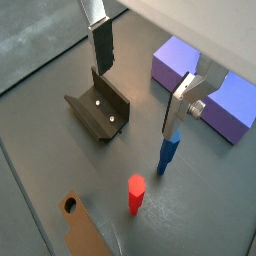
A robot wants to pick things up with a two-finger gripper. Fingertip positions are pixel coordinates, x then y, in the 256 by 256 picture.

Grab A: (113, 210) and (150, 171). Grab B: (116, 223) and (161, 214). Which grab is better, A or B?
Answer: A

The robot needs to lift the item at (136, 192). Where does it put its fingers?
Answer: [[120, 190], [150, 199]]

